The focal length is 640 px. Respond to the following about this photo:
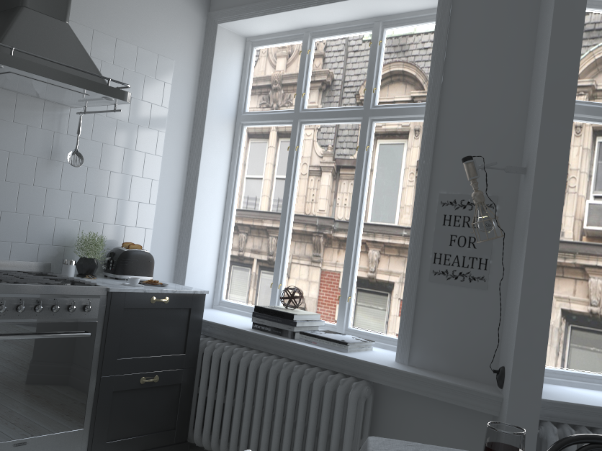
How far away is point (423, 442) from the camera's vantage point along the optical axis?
3.24m

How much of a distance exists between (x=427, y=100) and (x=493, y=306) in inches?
44.8

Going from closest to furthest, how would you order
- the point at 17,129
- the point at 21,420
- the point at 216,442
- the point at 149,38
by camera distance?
the point at 21,420
the point at 17,129
the point at 216,442
the point at 149,38

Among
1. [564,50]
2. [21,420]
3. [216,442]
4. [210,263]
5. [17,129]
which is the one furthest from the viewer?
[210,263]

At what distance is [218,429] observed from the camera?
381 cm

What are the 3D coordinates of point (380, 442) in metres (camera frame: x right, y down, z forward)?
(0.23, 0.64, 1.87)

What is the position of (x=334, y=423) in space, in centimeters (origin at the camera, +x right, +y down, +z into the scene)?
(17, 102, 328)

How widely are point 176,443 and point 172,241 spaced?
4.51 feet

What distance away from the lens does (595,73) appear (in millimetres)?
3392

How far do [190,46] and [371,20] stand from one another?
1.29m

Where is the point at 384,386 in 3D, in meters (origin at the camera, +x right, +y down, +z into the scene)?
(0.44, 0.86, 3.40)

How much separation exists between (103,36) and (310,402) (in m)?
2.52

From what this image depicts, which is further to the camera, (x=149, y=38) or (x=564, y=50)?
(x=149, y=38)

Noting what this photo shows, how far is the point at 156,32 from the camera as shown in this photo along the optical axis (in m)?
4.22

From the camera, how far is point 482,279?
10.3 ft

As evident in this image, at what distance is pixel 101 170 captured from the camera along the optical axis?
156 inches

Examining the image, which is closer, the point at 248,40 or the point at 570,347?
the point at 570,347

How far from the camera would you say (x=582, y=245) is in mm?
3366

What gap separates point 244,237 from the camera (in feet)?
15.2

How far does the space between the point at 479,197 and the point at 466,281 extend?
1.58ft

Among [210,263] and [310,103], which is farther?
[210,263]

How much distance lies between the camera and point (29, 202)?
11.9 feet

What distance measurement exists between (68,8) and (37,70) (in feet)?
1.82
